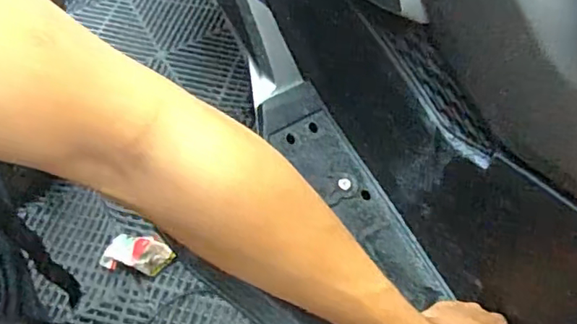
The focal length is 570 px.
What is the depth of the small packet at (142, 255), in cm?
81.7
